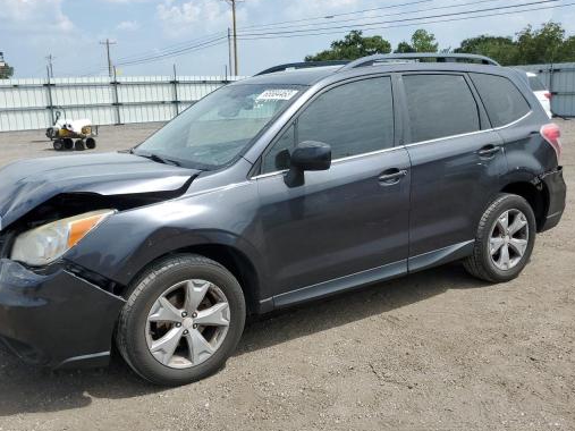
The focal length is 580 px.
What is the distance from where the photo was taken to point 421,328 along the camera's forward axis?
3970mm

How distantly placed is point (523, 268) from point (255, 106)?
2.77 m

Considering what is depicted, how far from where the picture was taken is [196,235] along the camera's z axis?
3.15 meters

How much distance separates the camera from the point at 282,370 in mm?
3445

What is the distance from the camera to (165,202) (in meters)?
3.13

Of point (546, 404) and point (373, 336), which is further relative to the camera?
point (373, 336)

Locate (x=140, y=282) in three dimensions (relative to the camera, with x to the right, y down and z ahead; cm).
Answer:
(-77, 35, 303)

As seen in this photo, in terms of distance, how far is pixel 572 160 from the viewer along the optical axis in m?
11.9

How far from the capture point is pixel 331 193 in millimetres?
3619

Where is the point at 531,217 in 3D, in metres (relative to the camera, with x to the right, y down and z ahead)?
(2.02, 0.01, 4.80)

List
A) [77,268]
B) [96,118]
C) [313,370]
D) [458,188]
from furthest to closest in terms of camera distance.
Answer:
1. [96,118]
2. [458,188]
3. [313,370]
4. [77,268]

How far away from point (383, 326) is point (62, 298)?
84.2 inches

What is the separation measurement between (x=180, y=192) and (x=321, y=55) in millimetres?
68476

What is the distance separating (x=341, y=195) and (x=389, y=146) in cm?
58

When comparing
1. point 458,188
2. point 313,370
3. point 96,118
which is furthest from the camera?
point 96,118

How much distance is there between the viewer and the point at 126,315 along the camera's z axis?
3.00 meters

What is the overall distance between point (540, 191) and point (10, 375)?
426cm

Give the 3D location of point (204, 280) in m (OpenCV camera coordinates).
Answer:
(-0.46, 0.36, 3.21)

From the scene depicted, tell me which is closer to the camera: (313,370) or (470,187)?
(313,370)

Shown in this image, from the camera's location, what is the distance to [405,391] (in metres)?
3.17

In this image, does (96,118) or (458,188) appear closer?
(458,188)

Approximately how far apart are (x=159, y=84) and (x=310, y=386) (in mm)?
27364

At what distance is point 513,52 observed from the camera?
60869mm
